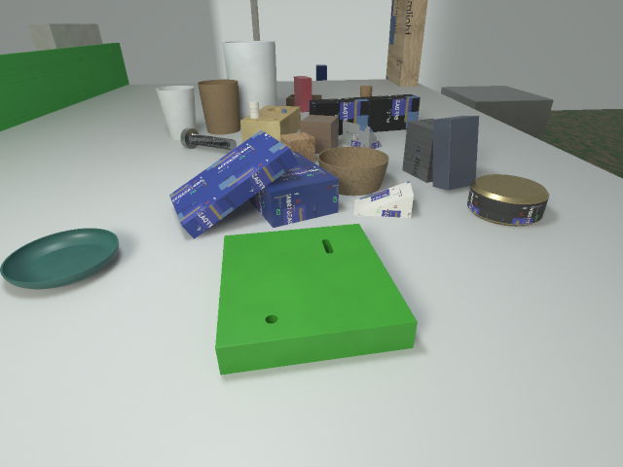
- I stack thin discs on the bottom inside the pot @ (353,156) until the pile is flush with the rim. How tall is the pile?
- ~1.5 inches
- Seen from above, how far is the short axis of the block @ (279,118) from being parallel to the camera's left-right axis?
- ~14 degrees
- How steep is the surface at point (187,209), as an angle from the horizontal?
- ~27 degrees
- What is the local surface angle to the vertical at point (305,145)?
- ~0 degrees
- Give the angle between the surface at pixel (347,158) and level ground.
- ~79 degrees
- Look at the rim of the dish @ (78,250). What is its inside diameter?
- ~3.8 inches
